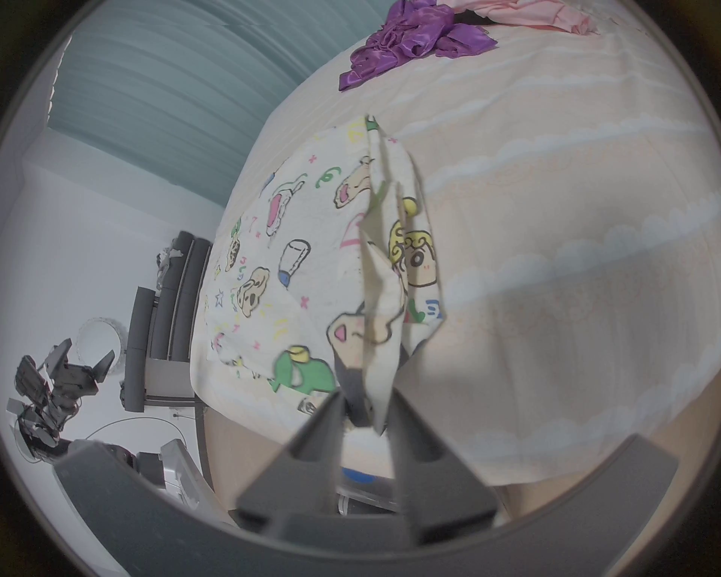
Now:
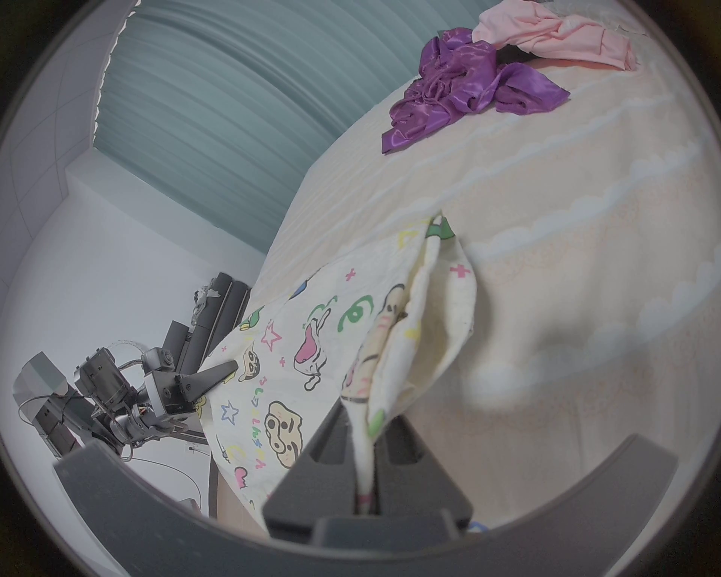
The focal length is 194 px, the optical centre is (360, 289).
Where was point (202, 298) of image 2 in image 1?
[165, 260]
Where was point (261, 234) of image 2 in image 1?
[219, 187]
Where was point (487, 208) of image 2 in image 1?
[404, 115]
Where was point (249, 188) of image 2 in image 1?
[207, 139]
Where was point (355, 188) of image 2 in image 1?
[313, 120]
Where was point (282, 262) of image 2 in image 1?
[246, 194]
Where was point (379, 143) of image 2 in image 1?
[337, 82]
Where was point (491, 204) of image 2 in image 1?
[407, 112]
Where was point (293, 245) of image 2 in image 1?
[256, 177]
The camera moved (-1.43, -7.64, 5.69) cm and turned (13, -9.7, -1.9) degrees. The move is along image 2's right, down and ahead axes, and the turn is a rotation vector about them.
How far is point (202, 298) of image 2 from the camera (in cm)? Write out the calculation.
In image 1: (165, 260)
Lens distortion: too large to triangulate
Estimated depth ≈ 151.1 cm
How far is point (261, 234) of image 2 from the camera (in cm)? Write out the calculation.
In image 1: (219, 187)
Lens distortion: too large to triangulate
Estimated depth ≈ 194.9 cm
